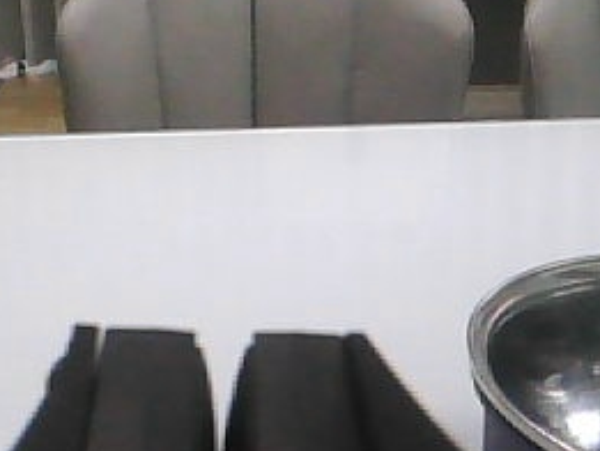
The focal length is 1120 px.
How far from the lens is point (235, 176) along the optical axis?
810mm

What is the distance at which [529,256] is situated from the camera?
68.0 cm

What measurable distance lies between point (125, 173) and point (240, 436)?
72.4 centimetres

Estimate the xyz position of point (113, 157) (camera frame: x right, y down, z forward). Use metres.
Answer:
(-0.141, -0.051, 0.846)

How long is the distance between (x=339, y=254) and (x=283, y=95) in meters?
0.709

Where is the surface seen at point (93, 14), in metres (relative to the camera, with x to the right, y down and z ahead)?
(-0.232, -0.235, 1.238)

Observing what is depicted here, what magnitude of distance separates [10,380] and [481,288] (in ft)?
0.860

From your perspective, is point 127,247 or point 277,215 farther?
point 277,215

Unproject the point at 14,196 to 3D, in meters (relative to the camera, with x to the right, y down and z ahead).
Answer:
(-0.197, -0.020, 0.769)

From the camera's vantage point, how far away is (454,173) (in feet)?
2.675

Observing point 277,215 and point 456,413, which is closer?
point 456,413

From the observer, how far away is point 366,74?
52.32 inches

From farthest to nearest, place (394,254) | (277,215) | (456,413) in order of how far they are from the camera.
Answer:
1. (277,215)
2. (394,254)
3. (456,413)

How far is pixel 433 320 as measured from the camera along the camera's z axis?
0.602m

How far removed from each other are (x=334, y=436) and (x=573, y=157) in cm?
77.5

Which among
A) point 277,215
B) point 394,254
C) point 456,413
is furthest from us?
point 277,215

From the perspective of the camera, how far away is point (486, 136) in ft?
2.930

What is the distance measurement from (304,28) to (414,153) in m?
0.528

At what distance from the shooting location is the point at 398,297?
628mm

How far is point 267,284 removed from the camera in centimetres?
64.3

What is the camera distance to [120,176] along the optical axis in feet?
2.654

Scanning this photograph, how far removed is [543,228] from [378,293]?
14.5cm
